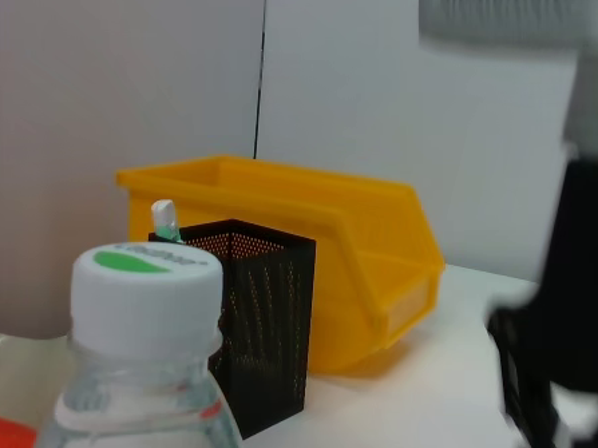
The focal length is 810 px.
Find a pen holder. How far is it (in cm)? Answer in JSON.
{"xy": [257, 312], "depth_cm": 45.2}
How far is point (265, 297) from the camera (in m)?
0.45
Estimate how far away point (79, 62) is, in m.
0.65
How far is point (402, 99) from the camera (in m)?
0.90
